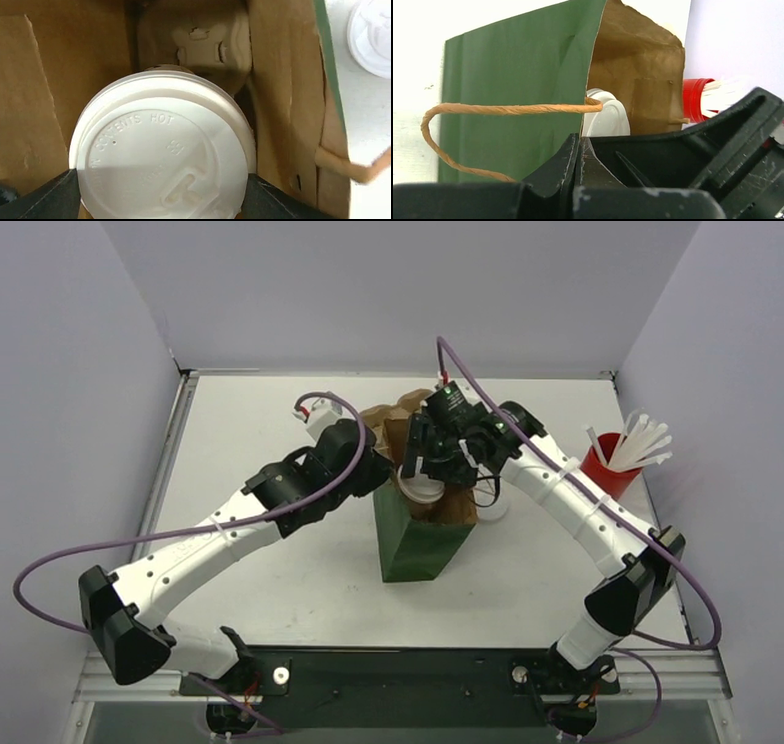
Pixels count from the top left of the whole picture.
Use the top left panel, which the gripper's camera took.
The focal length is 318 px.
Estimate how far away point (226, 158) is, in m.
0.135
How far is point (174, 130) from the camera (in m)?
0.134
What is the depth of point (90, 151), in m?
0.140
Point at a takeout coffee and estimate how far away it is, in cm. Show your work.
Location: (162, 158)
Edges: (79, 119), (243, 198)
Size in pixels = √((243 - 79)² + (198 - 119)²) = 182 px
Real size ≈ 8.0 cm
Depth = focal length · real size / size in pixels = 318 · 8.0 / 182 = 14.0 cm
